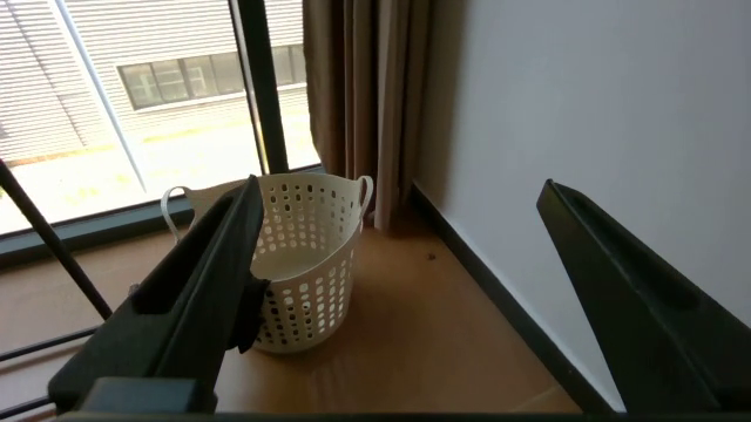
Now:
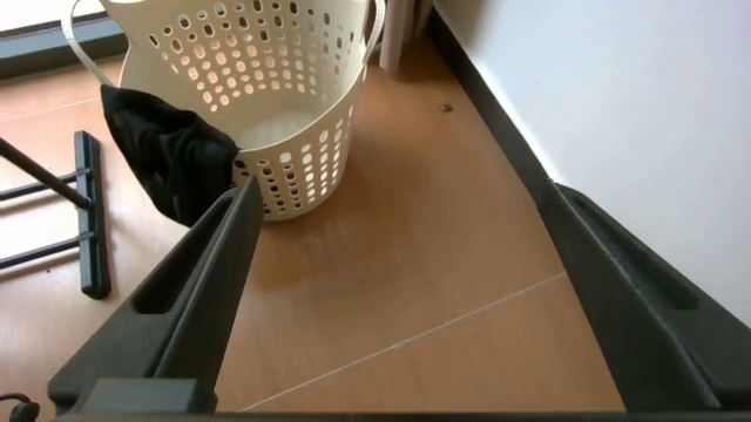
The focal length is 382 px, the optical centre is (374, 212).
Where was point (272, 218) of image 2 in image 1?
[287, 350]
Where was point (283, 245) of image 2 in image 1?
[297, 376]
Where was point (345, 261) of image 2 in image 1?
[351, 389]
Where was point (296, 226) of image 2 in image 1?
[308, 359]
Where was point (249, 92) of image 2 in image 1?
[272, 249]
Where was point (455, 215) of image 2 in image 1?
[446, 342]
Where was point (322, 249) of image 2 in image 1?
[330, 378]
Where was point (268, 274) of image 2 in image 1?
[283, 403]
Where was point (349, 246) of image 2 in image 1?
[354, 375]
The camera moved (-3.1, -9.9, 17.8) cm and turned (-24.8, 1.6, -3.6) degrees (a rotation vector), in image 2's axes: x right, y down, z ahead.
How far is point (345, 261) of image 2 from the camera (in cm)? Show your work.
Match in image 1: (351, 389)
Lens distortion: small
Without the rotation = (351, 389) rotated by (24.8, -1.6, 3.6) degrees = (338, 211)
Parallax in y = 211 - 261 = -50 px
Pixels from centre = 211 - 212 = -1 px
Depth = (focal length · move down - pixels from centre · move ahead) / parallax = (382 · (-9.9) - (-1) · 17.8) / (-50) = (-3781.8 - (-17.8)) / (-50) = -3764 / (-50) = 75.3 cm
